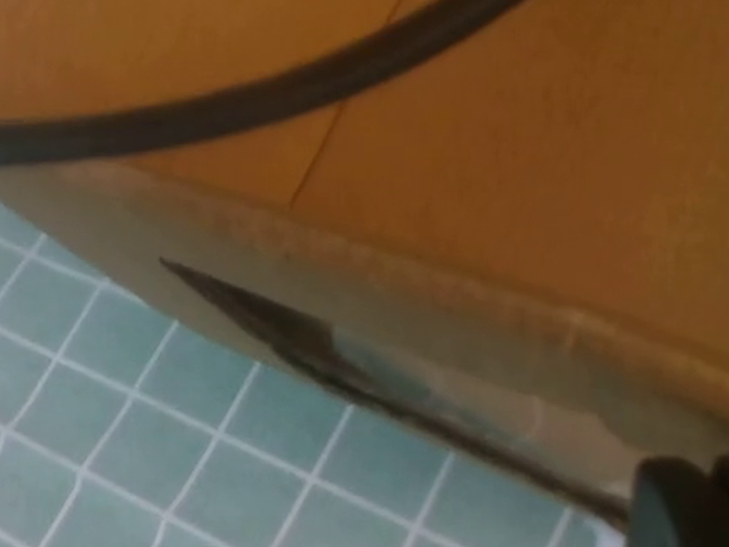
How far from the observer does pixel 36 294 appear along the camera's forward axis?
49.6cm

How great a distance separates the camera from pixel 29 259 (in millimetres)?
509

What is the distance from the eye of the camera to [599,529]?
0.37 m

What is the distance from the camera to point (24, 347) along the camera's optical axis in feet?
1.58

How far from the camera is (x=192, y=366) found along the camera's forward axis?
452 mm

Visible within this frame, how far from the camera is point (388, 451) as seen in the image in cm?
40.6

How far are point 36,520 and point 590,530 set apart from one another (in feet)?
0.76

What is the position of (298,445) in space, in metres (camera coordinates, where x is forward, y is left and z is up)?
(0.418, 0.027, -0.071)

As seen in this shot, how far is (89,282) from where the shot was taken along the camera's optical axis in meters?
0.49

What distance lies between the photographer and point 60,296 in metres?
0.49

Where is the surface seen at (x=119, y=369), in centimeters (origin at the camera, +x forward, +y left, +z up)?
(46.1, 11.2, -4.4)

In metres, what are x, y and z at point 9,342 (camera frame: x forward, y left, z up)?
(0.486, 0.171, -0.033)

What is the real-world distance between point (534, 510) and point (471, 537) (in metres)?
0.03

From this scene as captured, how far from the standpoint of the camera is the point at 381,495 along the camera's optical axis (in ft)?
1.30
